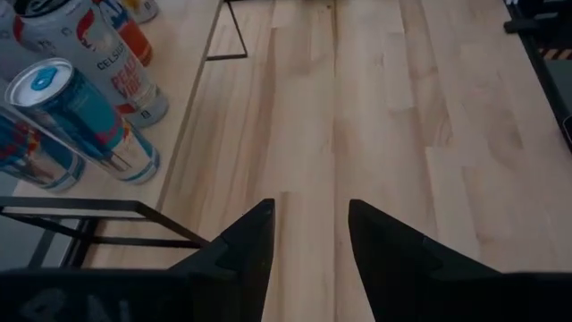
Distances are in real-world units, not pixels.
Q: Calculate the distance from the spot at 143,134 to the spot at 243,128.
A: 19.5 cm
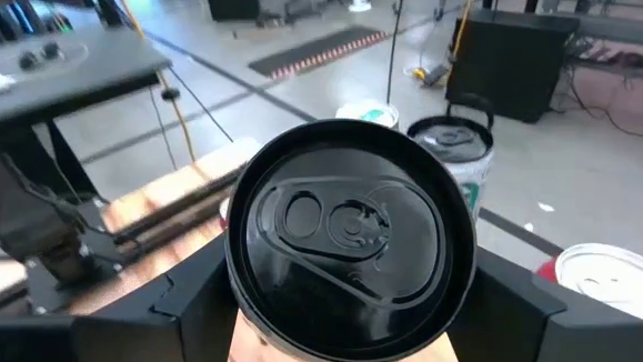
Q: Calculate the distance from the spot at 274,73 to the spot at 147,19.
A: 259.9 cm
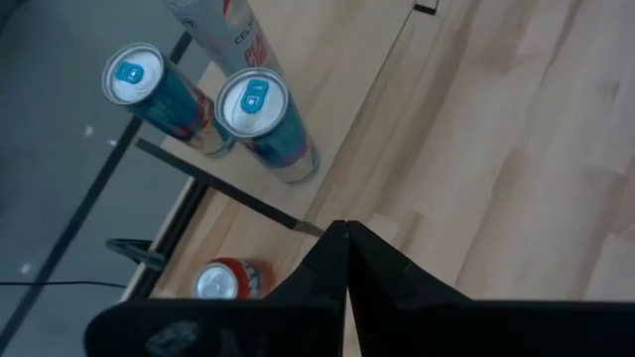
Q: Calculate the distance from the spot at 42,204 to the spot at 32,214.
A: 6.7 cm
